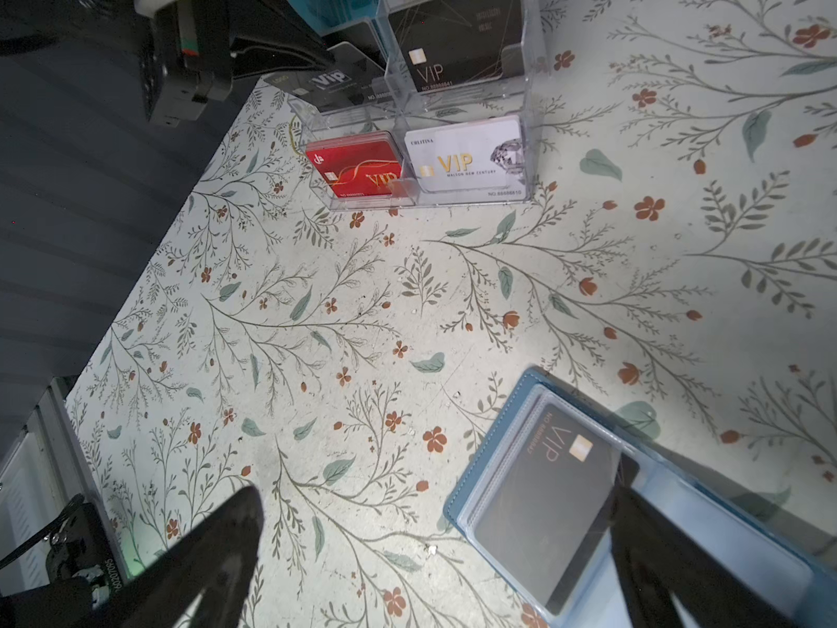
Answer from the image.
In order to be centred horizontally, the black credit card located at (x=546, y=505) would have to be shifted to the left.
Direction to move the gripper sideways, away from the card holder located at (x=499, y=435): left.
